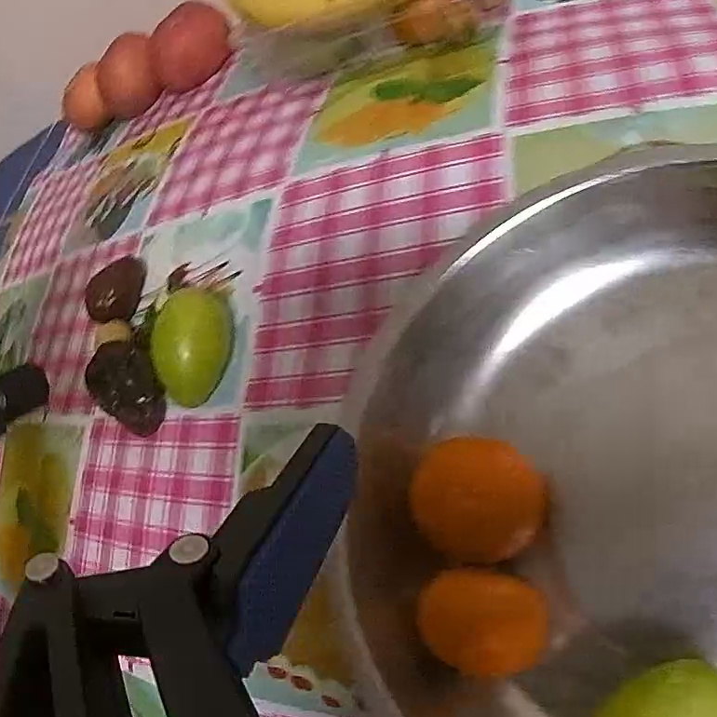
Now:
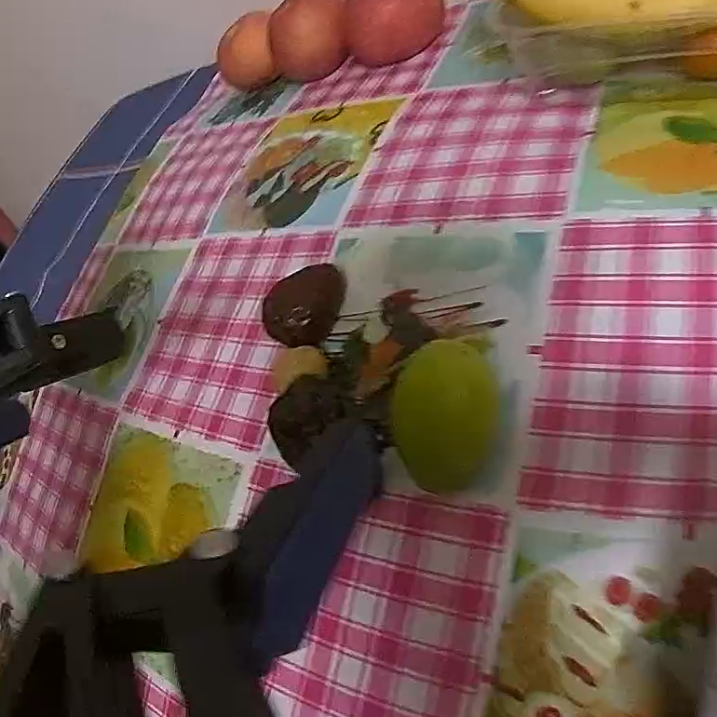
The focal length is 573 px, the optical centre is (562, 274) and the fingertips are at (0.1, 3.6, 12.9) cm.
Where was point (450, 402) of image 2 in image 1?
[182, 337]
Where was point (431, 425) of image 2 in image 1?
[173, 358]
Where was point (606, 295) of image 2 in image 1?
[307, 235]
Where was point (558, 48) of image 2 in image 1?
[282, 47]
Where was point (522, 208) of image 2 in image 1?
[259, 182]
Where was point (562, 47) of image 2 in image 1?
[285, 46]
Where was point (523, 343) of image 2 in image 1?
[251, 285]
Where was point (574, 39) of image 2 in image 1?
[290, 37]
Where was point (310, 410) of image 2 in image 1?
[107, 365]
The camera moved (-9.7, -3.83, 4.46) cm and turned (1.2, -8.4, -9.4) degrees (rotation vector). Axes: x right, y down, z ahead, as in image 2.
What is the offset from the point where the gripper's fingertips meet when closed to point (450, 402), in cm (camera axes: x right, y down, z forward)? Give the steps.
Same point in image 1: (182, 337)
Lens distortion: too large to triangulate
Estimated depth ≈ 18.3 cm
Right of the camera ≈ -3.7 cm
Down from the camera ≈ 4.2 cm
From the fingertips = (right, down, depth) - fingertips = (-3.7, 4.2, 18.3) - (0.1, 3.6, 12.9) = (-3.8, 0.6, 5.4) cm
Would closing now pinch that exact spot? no
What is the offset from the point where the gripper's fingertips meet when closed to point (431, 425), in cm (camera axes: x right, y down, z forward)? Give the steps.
Same point in image 1: (173, 358)
Lens distortion: too large to triangulate
Estimated depth ≈ 18.1 cm
Right of the camera ≈ -4.3 cm
Down from the camera ≈ 5.0 cm
From the fingertips = (right, down, depth) - fingertips = (-4.3, 5.0, 18.1) - (0.1, 3.6, 12.9) = (-4.4, 1.4, 5.2) cm
Would closing now pinch that exact spot? no
